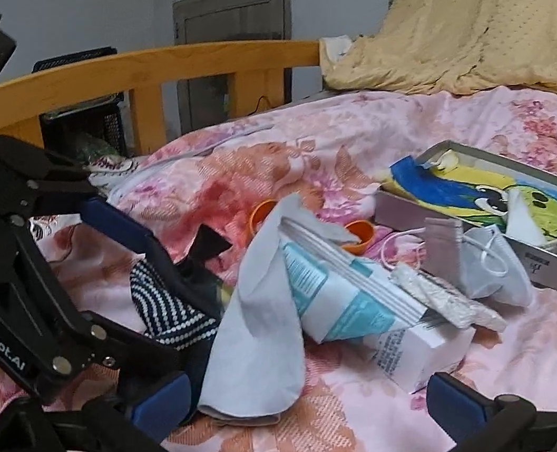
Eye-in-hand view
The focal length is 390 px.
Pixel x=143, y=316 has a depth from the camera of 0.21 m.
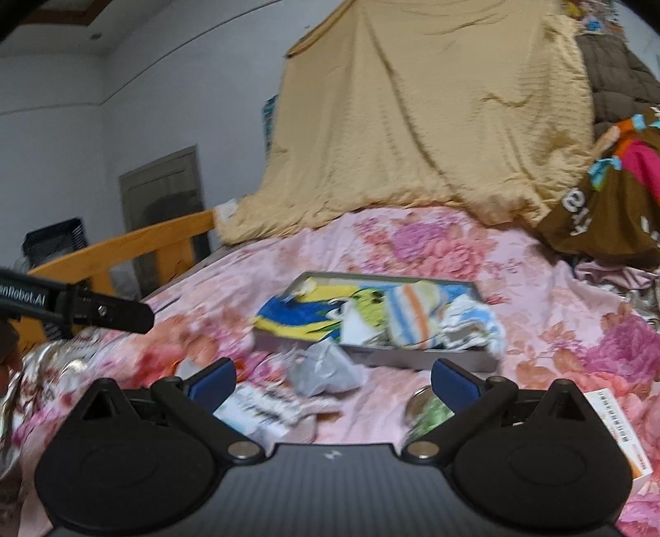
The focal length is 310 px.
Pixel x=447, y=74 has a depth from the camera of 0.85 m.
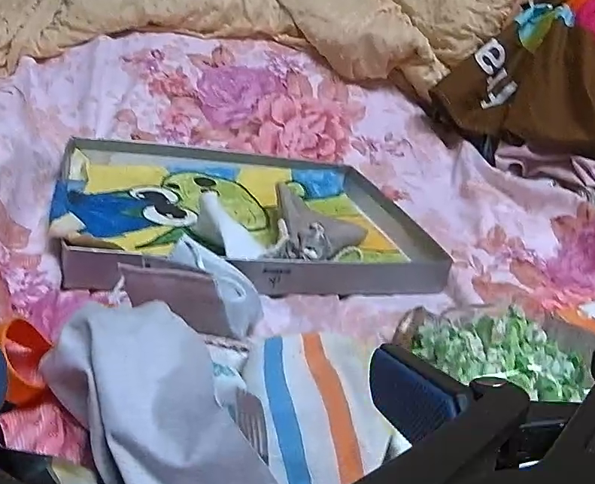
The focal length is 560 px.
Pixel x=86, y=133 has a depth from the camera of 0.63 m.
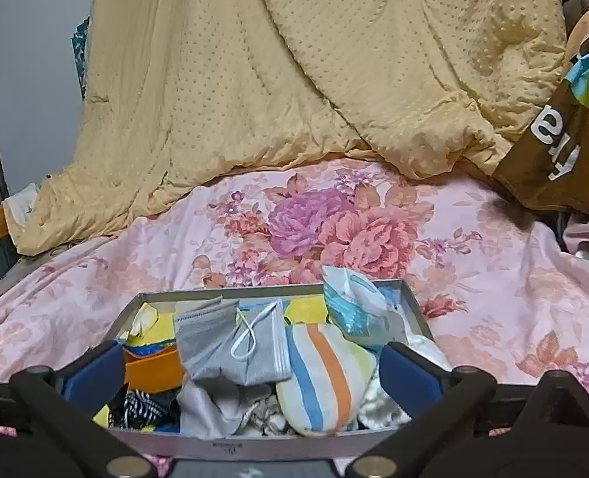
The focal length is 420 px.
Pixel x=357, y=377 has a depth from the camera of 0.31 m.
